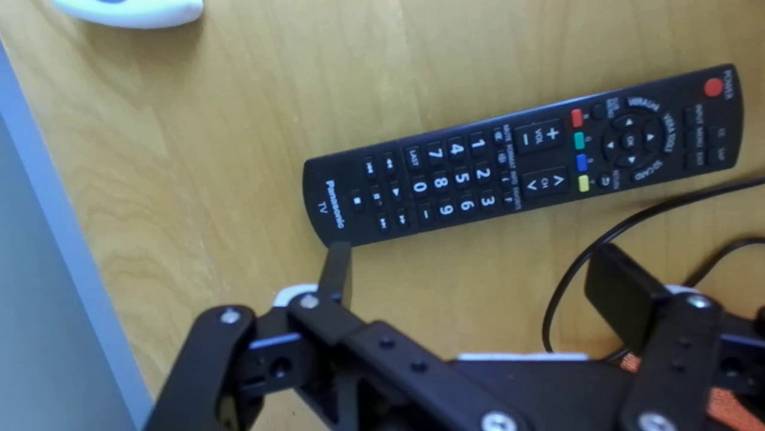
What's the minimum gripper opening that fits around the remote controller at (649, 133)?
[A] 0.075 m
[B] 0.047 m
B
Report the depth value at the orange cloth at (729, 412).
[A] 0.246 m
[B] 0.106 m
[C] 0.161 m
A
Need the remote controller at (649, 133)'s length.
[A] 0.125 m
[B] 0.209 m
B
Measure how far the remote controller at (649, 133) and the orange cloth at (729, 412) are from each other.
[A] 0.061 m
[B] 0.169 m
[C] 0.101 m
B
